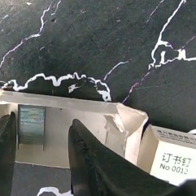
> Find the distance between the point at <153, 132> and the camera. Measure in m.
In camera coordinates, the point at <153, 132> has a depth of 0.151 m.
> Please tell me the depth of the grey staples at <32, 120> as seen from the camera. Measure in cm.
In this image, the depth of the grey staples at <32, 120> is roughly 14.7 cm.
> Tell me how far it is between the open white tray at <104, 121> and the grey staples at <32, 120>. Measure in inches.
The straight-line distance between the open white tray at <104, 121> and the grey staples at <32, 120> is 1.3 in.
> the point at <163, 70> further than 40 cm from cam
no
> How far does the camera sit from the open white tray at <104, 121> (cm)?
The camera is separated from the open white tray at <104, 121> by 15.4 cm.
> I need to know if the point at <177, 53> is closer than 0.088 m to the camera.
no
